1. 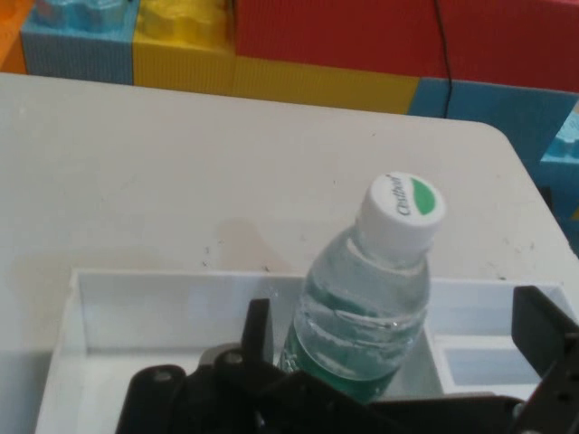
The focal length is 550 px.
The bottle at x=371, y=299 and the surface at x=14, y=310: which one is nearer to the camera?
Should be the bottle at x=371, y=299.
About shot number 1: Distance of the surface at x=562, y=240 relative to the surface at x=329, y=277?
14.2 in
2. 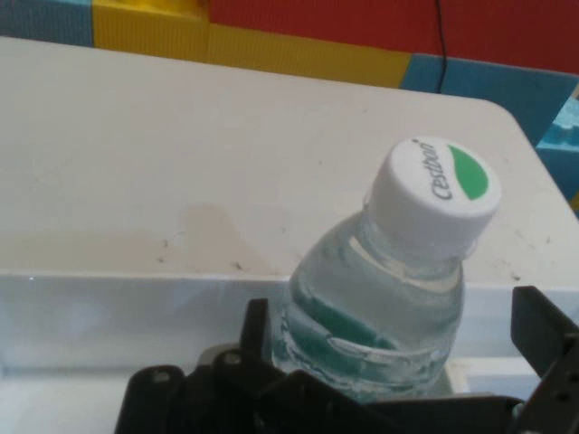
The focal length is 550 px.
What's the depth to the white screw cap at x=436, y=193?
About 5.4 in from the camera.
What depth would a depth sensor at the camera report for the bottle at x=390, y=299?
About 6.3 in.
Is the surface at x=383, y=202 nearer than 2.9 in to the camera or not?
Nope.
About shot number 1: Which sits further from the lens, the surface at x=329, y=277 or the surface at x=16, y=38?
I think the surface at x=16, y=38.
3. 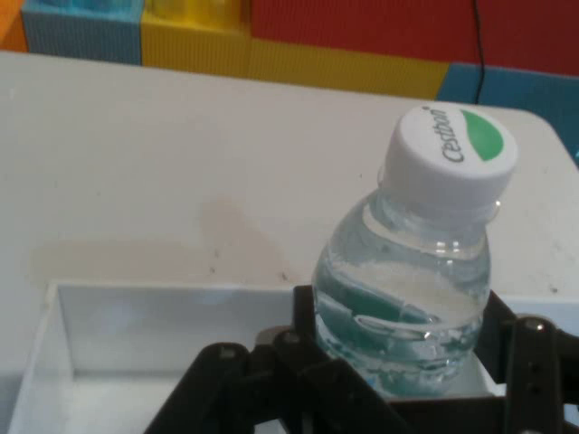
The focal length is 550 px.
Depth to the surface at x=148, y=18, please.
29.8 in or so.
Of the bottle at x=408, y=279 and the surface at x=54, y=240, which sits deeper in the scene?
Looks like the surface at x=54, y=240.
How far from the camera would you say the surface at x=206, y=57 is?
I'd estimate 30.9 in.
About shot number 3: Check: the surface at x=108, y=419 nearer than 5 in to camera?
Nope.
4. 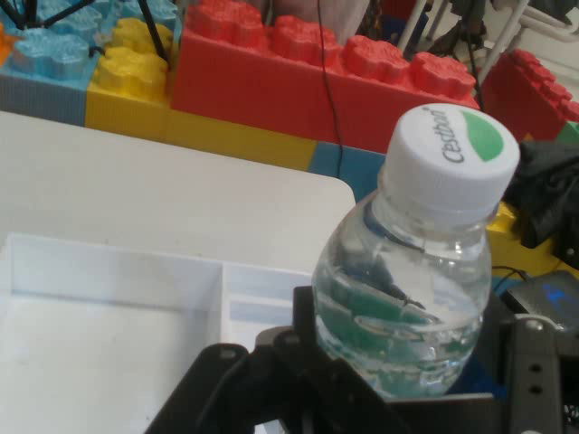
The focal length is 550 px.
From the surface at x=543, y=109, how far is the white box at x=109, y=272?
~88.0 in
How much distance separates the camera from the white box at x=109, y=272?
Around 20.9 in.
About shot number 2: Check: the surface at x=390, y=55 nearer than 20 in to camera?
Nope.
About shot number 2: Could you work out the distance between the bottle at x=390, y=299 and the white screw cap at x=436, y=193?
Looks like 1.5 in.
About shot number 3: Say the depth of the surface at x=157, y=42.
30.1 in, roughly.
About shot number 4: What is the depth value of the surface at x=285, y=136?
I'd say 43.8 in.
